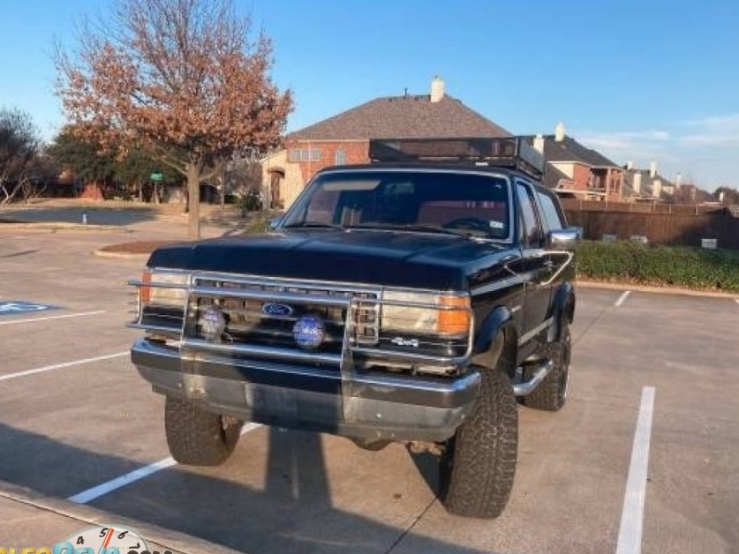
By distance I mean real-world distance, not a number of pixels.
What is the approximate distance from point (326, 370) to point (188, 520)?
124 centimetres

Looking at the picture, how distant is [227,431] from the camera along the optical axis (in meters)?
4.58

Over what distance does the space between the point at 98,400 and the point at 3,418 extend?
78 cm

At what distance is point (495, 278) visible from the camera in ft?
13.0

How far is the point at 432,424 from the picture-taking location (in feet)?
11.0

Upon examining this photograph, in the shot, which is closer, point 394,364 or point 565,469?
point 394,364

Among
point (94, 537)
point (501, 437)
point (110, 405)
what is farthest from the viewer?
point (110, 405)

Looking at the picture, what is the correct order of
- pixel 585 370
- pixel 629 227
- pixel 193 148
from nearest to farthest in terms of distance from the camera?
pixel 585 370 → pixel 193 148 → pixel 629 227

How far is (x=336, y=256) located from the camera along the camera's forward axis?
3.57m

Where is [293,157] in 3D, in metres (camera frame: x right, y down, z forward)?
(-5.35, -8.42, 49.46)

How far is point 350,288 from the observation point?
3.43m

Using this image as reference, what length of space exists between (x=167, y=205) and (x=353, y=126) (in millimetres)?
24337

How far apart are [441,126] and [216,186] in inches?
994

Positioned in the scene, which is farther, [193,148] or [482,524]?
[193,148]

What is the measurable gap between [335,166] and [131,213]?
4299 centimetres

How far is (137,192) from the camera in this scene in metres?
68.7

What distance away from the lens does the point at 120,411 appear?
576 cm

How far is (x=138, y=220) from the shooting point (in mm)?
38311

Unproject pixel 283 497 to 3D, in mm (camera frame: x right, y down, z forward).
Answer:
(-518, 1336, 4201)

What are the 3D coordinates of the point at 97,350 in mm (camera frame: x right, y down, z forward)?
(-3120, 846, 7998)

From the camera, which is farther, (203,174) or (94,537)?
(203,174)

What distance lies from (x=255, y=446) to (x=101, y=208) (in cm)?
4976

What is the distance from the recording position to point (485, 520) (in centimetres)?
397
